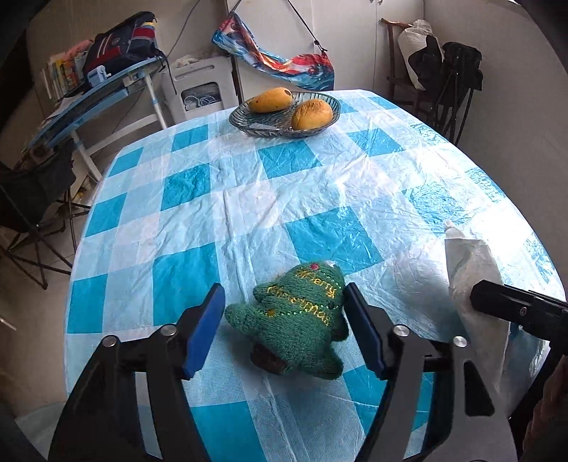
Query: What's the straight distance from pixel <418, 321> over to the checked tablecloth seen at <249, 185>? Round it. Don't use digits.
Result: Seven inches
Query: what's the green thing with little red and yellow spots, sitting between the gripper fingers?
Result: it looks like a small green stuffed toy or a bunched-up piece of patterned fabric.
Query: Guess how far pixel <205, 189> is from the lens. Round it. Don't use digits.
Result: Eight inches
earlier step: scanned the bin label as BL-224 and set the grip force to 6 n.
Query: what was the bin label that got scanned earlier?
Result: the bin label was BL-224.
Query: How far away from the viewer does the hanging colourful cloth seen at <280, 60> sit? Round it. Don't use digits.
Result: Thirty-two inches
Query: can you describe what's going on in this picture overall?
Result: a black gripper is reaching over a table with a blue and white checked cover, with its fingers on either side of a small soft object. further back there's a basket holding two yellow-orange fruits, and behind the table you can see a blue side table, a dark folding chair and a colourful bag hanging up.
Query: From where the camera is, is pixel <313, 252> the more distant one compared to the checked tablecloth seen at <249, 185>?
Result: No
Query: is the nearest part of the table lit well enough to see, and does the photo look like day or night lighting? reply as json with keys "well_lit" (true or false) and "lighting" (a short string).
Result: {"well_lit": true, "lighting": "daylight-like"}
